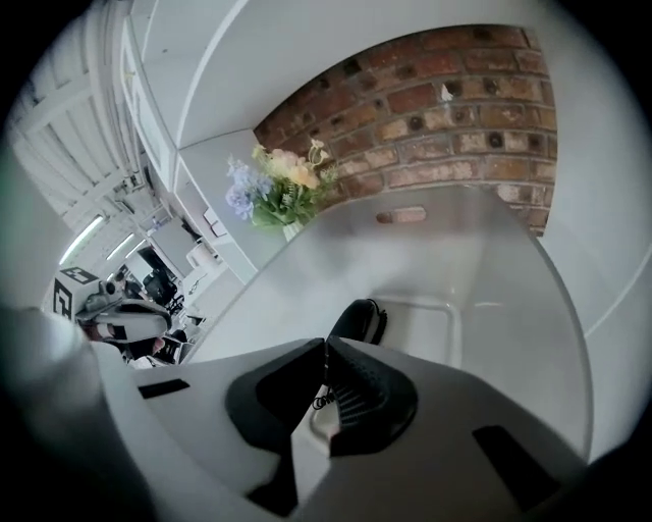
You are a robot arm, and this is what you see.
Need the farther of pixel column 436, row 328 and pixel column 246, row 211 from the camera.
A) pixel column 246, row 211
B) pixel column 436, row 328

A

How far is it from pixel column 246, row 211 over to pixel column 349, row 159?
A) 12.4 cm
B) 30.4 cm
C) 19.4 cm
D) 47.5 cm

B

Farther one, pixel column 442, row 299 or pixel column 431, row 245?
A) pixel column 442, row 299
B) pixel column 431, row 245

A

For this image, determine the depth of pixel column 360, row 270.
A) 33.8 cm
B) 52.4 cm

A

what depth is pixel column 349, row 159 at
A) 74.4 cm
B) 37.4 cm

B

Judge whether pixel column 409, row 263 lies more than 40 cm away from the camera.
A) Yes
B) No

B

